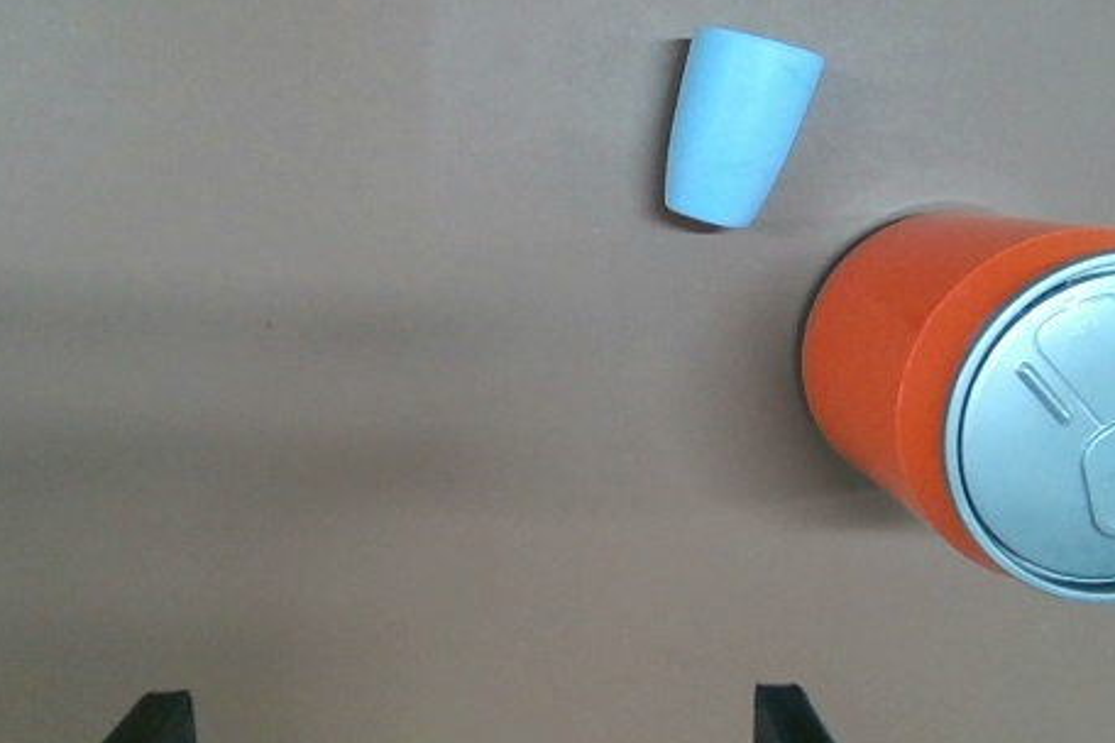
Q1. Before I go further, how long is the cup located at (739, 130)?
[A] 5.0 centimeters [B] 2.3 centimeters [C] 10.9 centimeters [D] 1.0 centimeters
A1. C

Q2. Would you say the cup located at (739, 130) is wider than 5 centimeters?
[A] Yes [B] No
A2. A

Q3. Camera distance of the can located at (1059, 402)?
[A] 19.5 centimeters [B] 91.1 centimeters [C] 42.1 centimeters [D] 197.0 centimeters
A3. C

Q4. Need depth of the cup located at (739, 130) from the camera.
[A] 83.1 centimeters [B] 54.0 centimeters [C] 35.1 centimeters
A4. B

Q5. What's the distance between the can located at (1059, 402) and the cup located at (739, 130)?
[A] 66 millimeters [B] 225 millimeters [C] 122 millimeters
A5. B

